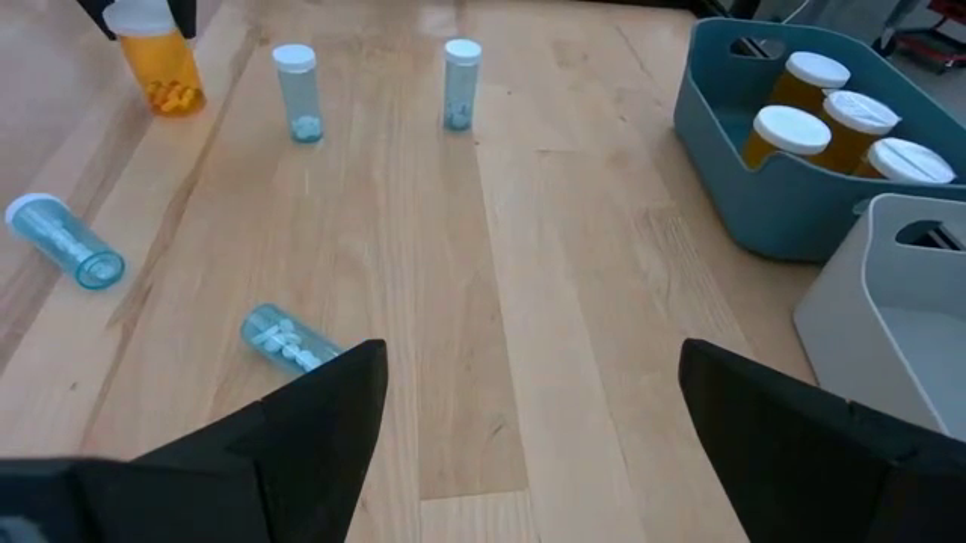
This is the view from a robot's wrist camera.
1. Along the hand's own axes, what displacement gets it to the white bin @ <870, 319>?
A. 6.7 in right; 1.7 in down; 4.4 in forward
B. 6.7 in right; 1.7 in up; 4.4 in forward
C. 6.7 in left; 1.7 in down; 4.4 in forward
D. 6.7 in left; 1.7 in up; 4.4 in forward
A.
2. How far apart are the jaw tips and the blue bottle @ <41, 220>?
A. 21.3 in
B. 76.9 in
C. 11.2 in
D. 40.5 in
C.
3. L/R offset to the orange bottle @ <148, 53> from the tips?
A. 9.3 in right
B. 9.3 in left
B.
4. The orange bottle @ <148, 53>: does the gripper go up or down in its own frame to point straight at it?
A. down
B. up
B.
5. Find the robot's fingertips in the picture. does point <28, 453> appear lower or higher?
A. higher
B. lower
B.
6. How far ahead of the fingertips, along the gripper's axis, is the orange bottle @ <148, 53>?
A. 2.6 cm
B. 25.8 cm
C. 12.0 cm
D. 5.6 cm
B.
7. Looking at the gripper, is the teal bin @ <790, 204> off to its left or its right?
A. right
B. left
A.
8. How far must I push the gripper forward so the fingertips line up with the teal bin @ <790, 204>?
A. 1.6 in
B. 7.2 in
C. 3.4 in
B.
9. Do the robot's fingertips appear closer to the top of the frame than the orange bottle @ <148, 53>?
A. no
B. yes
A.
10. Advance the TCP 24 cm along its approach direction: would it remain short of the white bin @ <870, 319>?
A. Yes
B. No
B.
